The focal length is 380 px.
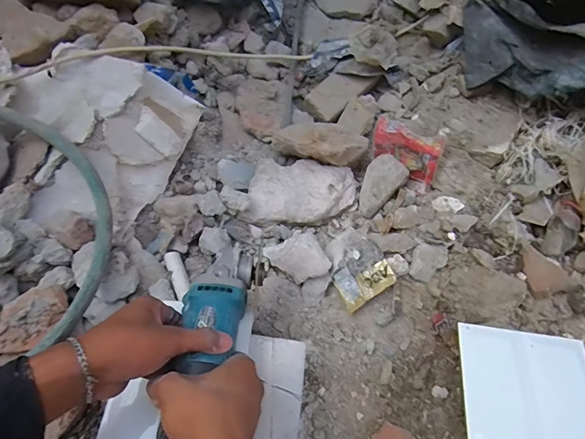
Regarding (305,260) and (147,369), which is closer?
(147,369)

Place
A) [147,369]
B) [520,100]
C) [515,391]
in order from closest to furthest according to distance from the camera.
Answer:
1. [147,369]
2. [515,391]
3. [520,100]

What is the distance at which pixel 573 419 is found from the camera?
0.410 m

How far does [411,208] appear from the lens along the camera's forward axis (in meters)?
0.549

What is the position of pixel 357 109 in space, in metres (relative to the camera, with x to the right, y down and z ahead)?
(0.105, -0.178, 0.614)

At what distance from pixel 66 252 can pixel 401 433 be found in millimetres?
490

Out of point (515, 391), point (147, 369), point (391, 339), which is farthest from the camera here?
point (391, 339)

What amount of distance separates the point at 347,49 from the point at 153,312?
537mm

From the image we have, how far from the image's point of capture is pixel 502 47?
1.730 feet

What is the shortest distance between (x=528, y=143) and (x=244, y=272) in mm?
426

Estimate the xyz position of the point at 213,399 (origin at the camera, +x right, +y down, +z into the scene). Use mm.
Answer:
(-66, 149, 314)

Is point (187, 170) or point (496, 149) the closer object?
point (496, 149)

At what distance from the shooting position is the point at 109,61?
1.778ft

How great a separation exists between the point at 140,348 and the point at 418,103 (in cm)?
55.2

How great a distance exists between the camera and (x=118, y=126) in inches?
21.23

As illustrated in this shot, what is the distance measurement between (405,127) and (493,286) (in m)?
0.244

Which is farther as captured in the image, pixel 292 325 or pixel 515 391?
pixel 292 325

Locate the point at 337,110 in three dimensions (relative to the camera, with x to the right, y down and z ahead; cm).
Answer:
(7.6, -18.6, 64.7)

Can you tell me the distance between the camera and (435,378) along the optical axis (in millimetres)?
499

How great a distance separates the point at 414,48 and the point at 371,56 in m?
0.121

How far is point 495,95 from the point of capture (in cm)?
58.3

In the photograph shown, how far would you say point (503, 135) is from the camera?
21.24 inches

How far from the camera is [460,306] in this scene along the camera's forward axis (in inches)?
19.97
